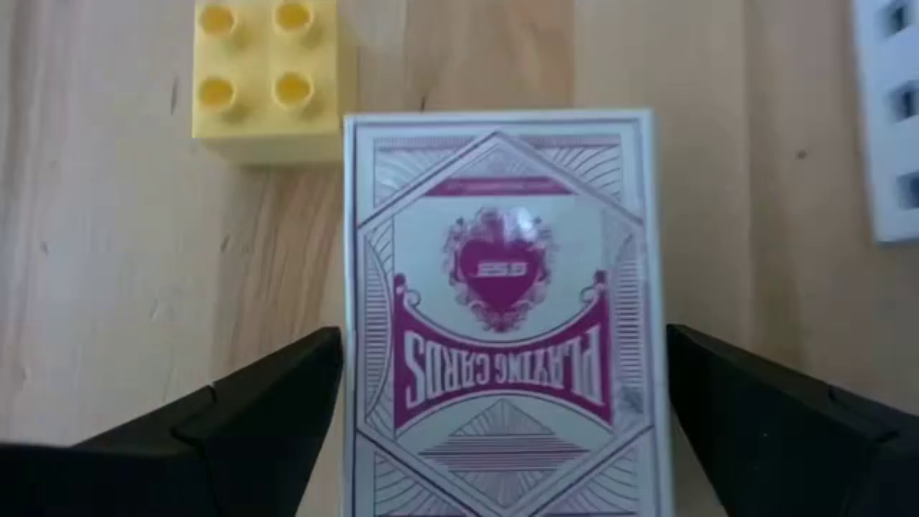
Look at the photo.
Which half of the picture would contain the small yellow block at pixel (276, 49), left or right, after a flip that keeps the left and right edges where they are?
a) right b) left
b
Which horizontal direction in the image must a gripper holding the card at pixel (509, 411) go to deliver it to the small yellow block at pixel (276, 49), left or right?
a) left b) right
a
